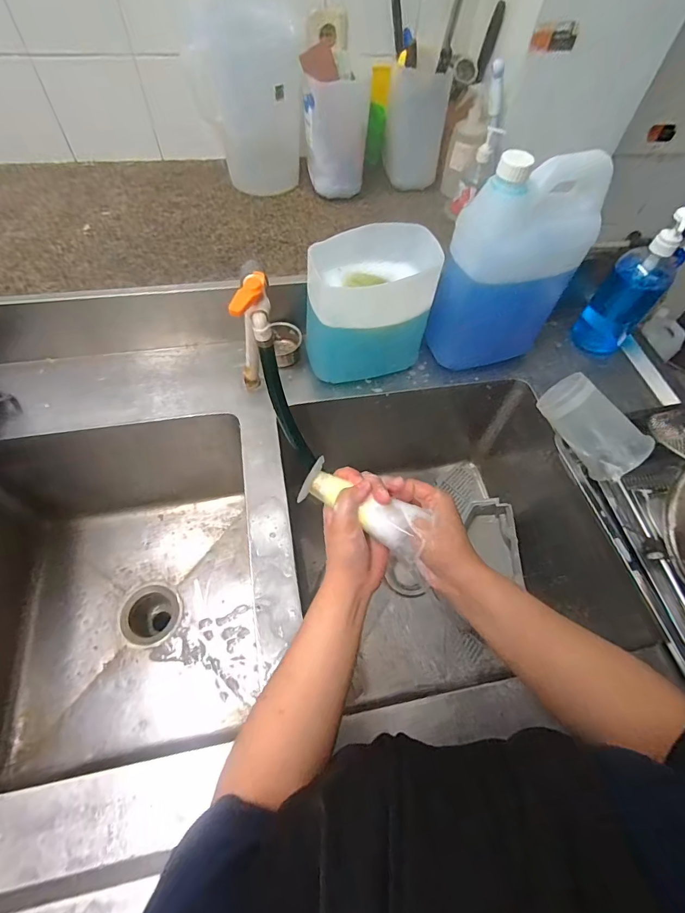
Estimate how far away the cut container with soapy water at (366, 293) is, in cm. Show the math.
Edge pixels: (372, 223), (372, 379)
True size ≈ 24.6 cm
Size in the image = 379 - 223 = 156 px
Focal length ≈ 420 px
Distance from the camera = focal length * true size / size in the image = 420 * 24.6 / 156 = 66.2 cm
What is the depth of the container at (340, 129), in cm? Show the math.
Edge pixels: (338, 78), (338, 199)
True size ≈ 26.5 cm
Size in the image = 199 - 78 = 121 px
Distance from the camera = focal length * true size / size in the image = 420 * 26.5 / 121 = 92.0 cm
